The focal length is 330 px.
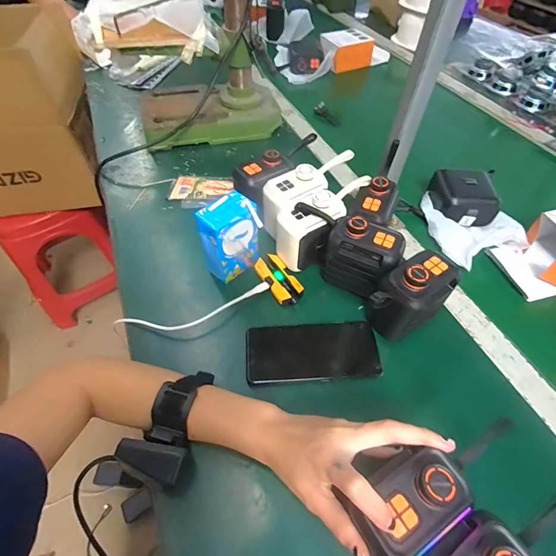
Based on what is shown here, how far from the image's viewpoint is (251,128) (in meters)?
0.69

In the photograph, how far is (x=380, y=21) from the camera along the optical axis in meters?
1.24

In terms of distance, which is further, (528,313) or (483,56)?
(483,56)

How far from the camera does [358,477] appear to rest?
8.82 inches

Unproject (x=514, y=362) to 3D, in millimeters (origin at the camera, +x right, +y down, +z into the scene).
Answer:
(284, 102, 401)

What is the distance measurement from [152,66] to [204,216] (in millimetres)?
737

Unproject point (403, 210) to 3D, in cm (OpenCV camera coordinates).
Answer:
(21.4, -11.5, 56.9)

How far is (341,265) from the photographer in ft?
1.33

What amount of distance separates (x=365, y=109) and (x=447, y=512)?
103.9cm

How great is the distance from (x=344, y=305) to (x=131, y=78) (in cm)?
84.8

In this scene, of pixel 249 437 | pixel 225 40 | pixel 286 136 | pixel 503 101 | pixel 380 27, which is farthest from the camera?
pixel 380 27

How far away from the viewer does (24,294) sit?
1684 millimetres

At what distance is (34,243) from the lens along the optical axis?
110.1 cm

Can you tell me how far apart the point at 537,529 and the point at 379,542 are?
0.354 feet

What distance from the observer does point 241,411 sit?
1.056 ft

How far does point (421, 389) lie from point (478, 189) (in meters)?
0.34

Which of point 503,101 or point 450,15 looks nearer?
point 450,15

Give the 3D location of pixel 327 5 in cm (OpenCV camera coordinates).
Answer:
(18.2, -100.1, 122.6)

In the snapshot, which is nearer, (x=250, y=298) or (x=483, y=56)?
(x=250, y=298)

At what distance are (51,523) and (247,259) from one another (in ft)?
3.27

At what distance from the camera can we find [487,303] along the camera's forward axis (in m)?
0.49

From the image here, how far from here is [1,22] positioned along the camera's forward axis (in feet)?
3.36

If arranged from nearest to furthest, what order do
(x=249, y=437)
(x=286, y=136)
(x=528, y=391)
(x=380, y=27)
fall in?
(x=249, y=437) → (x=528, y=391) → (x=286, y=136) → (x=380, y=27)
